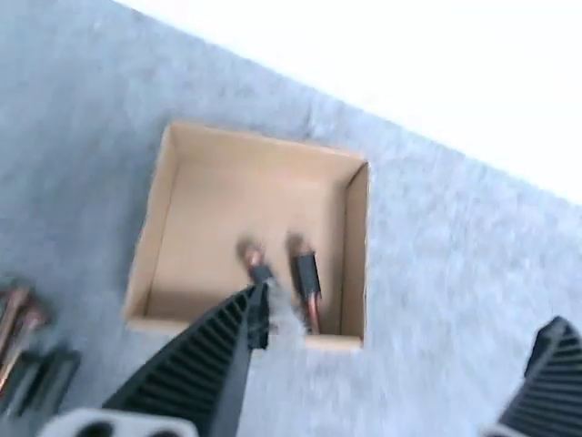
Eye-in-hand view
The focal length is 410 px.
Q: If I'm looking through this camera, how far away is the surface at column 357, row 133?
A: 389mm
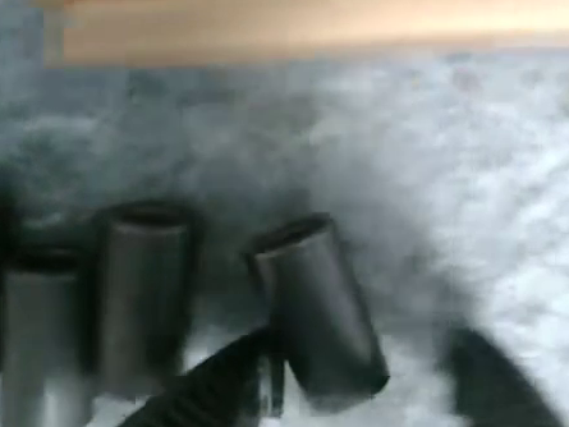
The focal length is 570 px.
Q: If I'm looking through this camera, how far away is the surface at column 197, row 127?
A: 91mm
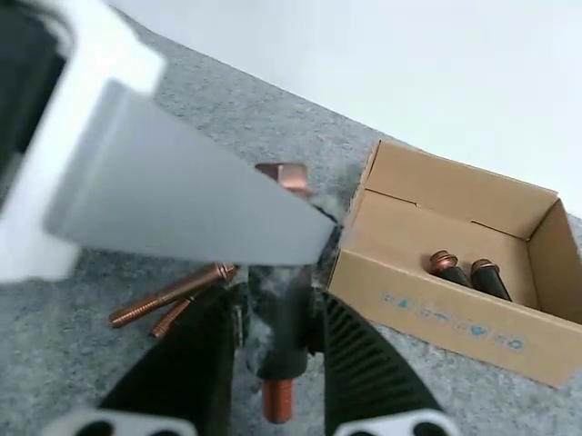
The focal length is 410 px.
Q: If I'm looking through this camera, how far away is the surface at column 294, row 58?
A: 491mm
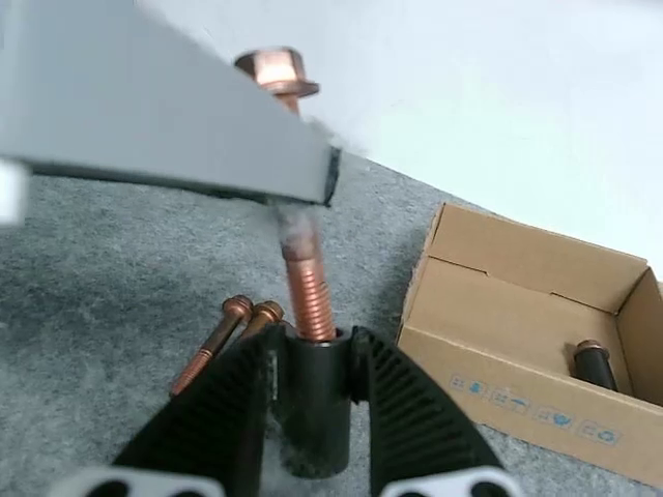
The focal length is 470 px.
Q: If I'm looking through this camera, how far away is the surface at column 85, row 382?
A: 237mm
